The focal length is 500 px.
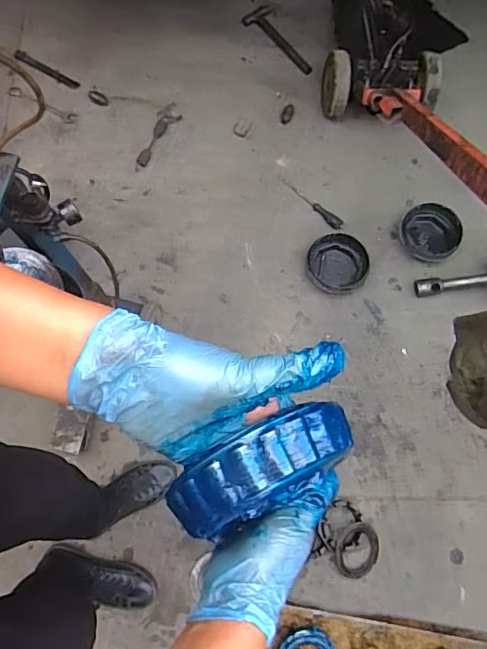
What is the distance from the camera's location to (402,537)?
1.205 m

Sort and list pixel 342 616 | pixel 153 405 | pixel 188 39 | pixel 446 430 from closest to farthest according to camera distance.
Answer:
pixel 153 405, pixel 342 616, pixel 446 430, pixel 188 39

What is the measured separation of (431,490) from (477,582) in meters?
0.218

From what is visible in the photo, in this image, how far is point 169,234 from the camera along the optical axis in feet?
4.570

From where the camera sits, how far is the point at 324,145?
1480mm

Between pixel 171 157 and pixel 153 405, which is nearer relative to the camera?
pixel 153 405

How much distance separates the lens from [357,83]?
1.387m

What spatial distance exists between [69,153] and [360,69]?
2.850 feet

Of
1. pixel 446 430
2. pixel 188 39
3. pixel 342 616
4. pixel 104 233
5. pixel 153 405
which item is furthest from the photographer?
pixel 188 39

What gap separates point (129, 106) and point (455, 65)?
3.338 ft

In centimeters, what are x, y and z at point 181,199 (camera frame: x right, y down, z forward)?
(-17.7, -35.8, 143.2)

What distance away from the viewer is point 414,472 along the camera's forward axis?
1229 mm

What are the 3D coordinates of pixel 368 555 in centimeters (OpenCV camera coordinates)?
(28.8, 53.2, 114.9)

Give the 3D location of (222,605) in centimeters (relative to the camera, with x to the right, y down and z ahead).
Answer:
(-1.4, 18.5, 32.9)

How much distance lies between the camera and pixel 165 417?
0.964 feet

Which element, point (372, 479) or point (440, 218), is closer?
point (372, 479)

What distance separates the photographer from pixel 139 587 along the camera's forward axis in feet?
3.588

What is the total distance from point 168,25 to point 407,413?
1420 millimetres

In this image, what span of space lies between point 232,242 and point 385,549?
0.878 meters

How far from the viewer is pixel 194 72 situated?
152.1 centimetres

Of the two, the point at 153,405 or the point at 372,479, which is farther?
the point at 372,479

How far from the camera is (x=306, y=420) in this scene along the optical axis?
1.035 ft

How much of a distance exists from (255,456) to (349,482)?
1.015 meters
